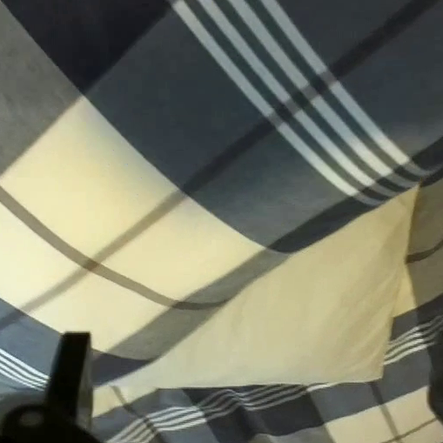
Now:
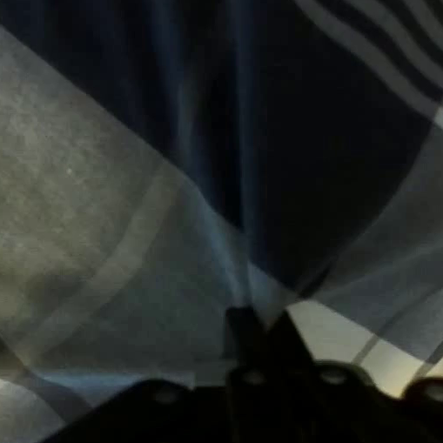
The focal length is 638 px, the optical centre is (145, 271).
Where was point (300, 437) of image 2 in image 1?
on the gripper
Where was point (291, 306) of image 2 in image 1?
moved
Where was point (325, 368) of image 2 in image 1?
on the gripper
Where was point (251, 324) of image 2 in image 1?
on the gripper
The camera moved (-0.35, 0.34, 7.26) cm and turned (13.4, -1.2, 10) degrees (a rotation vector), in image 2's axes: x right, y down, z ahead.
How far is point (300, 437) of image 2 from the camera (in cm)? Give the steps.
Same point in image 1: it moves with the camera, so can't triangulate
Depth by eye: about 10.1 cm
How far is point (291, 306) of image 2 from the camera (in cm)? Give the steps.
Same point in image 1: it moved, so can't triangulate
Depth by eye: about 16.7 cm
